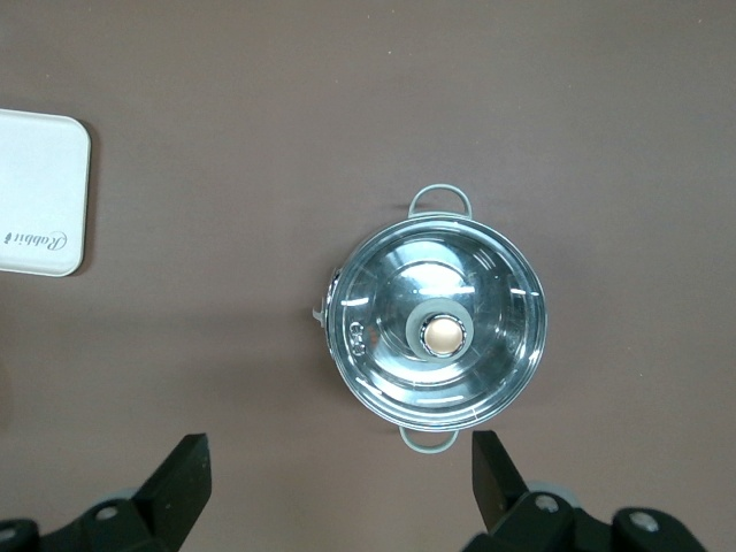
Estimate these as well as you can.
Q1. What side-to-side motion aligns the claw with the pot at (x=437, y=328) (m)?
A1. Right by 0.080 m.

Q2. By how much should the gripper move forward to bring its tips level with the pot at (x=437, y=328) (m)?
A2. About 0.282 m.

